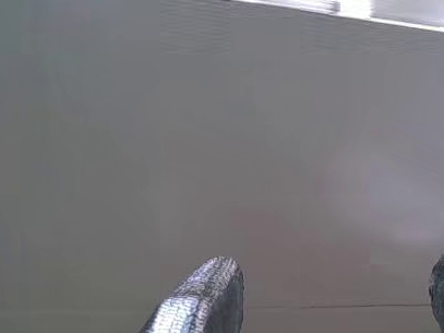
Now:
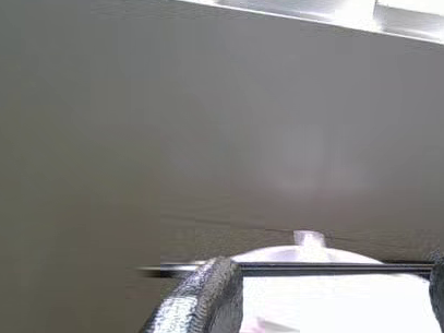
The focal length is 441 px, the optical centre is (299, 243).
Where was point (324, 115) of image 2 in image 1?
out of view
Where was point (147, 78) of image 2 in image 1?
[283, 111]
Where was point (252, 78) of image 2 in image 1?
[427, 102]
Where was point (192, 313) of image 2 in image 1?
on the gripper
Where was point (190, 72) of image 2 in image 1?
[344, 99]
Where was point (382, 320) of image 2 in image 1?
out of view
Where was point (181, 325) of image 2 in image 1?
on the gripper
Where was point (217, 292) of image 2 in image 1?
on the gripper
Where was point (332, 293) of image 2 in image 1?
out of view
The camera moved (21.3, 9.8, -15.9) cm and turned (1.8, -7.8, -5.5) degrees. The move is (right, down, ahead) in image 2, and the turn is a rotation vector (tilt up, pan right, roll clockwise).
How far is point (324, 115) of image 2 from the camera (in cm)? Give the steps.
Same point in image 1: out of view, so can't triangulate
Depth by eye: about 51.5 cm
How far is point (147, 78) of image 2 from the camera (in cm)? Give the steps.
Same point in image 1: (283, 111)
Lens distortion: small
Without the rotation = (283, 111) rotated by (-1.8, 7.8, 5.5) degrees = (355, 127)
Disparity in x = 355 - 147 = 208 px
Pixels from centre = 355 - 299 = 56 px
Depth = (focal length * move right - pixels from centre * move ahead) / disparity = (441 * 21.3 - 56 * (-15.9)) / 208 = (9393.3 - (-890.4)) / 208 = 10283.7 / 208 = 49.4 cm
